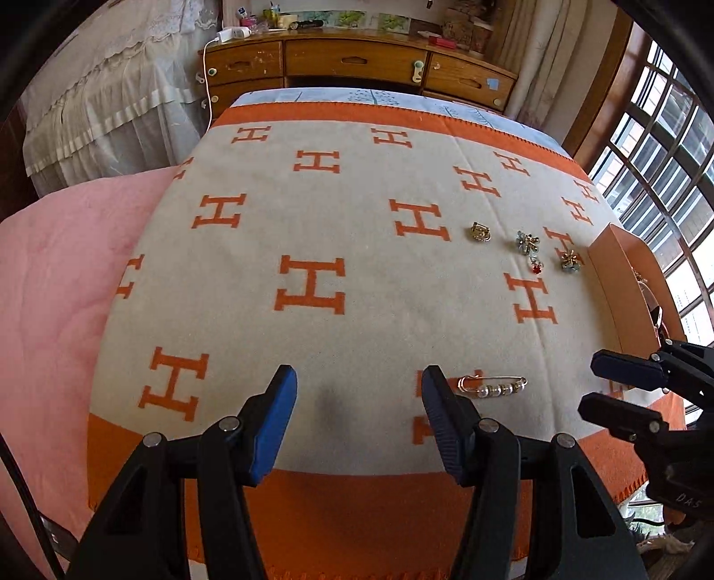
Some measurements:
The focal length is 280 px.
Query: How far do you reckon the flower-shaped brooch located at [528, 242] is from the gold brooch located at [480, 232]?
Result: 47 millimetres
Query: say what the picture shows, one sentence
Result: A black gripper with blue-tipped fingers is over a cream and orange patterned blanket with a pearl pin and several small brooches on it.
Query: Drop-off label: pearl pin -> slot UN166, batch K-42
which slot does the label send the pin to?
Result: It goes to slot UN166.
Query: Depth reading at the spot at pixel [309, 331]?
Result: 167 millimetres
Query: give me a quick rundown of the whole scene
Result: A cream cloth with an orange pattern and border is spread out beside a pink cover, with a pin and some small brooches on its right side next to an open box. A wooden dresser with things on top stands at the back, and there's a barred window on the right. Black gripper fingers reach in from the bottom.
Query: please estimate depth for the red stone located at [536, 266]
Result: 203 millimetres
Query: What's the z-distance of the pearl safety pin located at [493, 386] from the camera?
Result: 156 millimetres
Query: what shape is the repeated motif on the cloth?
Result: It's shaped like a capital H.
